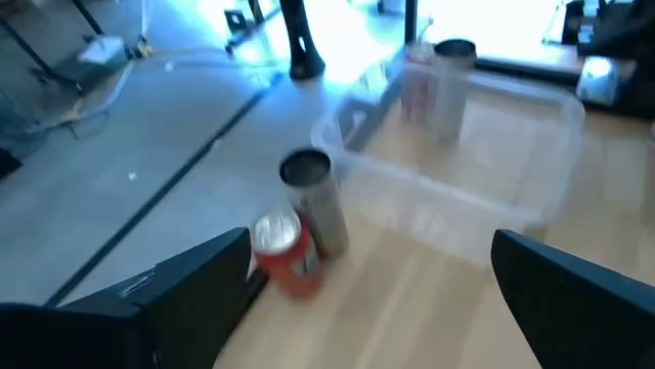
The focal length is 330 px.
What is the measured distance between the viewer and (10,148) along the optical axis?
88.65 inches

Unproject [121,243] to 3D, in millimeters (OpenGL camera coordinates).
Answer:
(-1036, -277, -1627)

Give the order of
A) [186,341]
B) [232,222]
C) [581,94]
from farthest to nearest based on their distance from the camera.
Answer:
[232,222], [581,94], [186,341]

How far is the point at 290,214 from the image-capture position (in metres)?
0.353

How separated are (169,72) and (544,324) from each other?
2992 millimetres

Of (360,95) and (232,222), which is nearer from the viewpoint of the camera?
(360,95)

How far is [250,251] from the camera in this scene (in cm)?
11.0

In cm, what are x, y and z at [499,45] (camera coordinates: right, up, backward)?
(36.0, 30.0, -69.6)

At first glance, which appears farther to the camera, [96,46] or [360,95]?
[96,46]

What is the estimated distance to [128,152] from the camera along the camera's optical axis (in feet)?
6.765

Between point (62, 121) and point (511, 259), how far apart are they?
310.3 centimetres

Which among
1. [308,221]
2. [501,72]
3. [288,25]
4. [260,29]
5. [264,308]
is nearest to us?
[308,221]

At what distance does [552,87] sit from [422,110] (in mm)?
269

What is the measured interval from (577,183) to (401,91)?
0.918 feet

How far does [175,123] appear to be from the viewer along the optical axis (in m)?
2.162

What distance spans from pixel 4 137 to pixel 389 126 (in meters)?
2.912

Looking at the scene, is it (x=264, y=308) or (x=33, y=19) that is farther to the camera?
(x=33, y=19)

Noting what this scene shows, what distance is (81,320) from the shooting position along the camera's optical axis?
4.7cm

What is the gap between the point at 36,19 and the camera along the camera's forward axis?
139.18 inches

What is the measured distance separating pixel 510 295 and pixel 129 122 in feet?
8.654

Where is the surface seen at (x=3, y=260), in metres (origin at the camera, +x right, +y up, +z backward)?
(-1.674, -0.376, -1.682)

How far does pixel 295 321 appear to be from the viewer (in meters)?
0.399

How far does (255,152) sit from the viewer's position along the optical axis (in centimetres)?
187.0
